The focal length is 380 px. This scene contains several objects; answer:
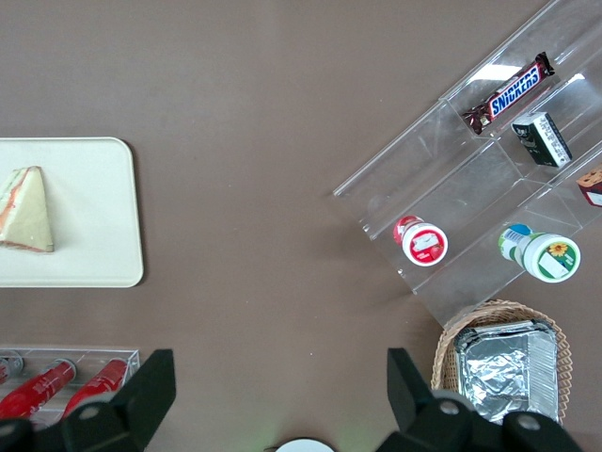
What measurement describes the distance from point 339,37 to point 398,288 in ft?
1.361

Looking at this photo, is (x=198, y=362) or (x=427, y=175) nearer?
(x=427, y=175)

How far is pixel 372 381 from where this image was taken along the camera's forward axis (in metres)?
0.684

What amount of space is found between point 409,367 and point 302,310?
21.65 inches

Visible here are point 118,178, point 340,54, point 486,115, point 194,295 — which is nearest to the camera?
point 486,115

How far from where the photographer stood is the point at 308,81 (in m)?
0.579

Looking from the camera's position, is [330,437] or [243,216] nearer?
[243,216]

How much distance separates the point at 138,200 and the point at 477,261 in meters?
0.560

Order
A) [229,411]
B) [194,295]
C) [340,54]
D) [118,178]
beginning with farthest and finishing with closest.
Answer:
[229,411]
[194,295]
[118,178]
[340,54]

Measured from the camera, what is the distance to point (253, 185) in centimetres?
61.6

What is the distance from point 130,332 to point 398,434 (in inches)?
27.72

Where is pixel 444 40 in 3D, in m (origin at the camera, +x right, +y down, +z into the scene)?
(0.205, -0.273, 0.560)

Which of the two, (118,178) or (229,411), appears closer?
(118,178)

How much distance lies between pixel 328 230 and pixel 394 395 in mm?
500

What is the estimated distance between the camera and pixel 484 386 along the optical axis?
0.576 m

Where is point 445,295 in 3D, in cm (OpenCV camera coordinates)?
(22.5, 11.7, 60.6)

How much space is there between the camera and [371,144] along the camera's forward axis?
1.951ft

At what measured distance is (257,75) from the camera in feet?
1.902

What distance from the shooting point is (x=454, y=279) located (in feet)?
1.963

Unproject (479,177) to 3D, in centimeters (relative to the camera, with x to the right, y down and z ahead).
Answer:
(27.6, -7.3, 60.0)

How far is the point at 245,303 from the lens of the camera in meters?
0.660

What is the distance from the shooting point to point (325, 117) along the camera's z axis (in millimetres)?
589

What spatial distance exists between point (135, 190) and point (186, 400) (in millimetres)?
402
